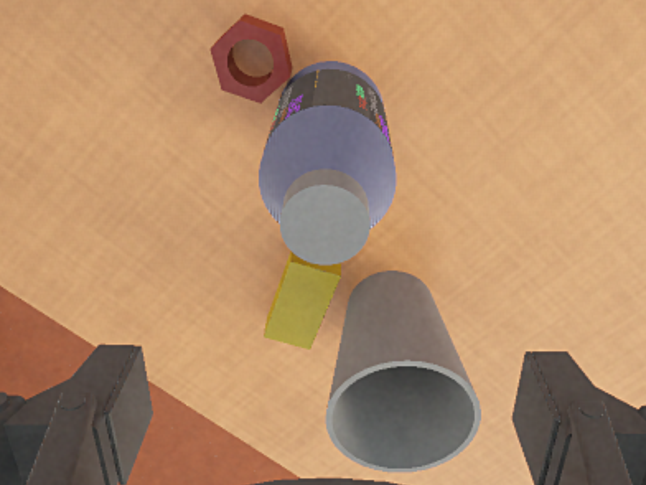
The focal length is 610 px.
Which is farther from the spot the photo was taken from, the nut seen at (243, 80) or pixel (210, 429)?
Pixel (210, 429)
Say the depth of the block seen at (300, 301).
Approximately 0.34 m
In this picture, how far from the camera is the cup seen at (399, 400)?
Approximately 0.33 m
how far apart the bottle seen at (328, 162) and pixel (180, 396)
Approximately 0.25 m
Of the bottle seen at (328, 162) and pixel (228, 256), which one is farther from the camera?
Pixel (228, 256)
